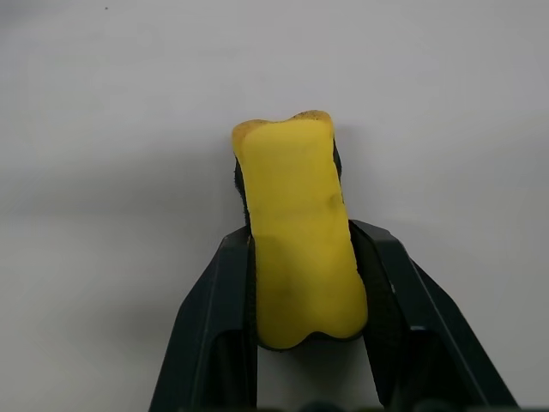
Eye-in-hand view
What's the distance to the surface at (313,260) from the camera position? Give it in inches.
3.3 in
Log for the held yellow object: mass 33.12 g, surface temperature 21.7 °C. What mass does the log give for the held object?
33.12 g
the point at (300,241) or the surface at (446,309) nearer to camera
The surface at (446,309)
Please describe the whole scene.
A dark two-fingered gripper reaches in from the bottom of the view and holds a yellow, bone-shaped object between its fingers. The far end of the object has a browner edge. Behind it is a plain, pale grey surface with soft shadows.
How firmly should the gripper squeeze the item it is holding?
Gently, just enough to hold it
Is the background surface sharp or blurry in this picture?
Soft and blurry
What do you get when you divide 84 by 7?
Dividing 84 by 7 gives 12.
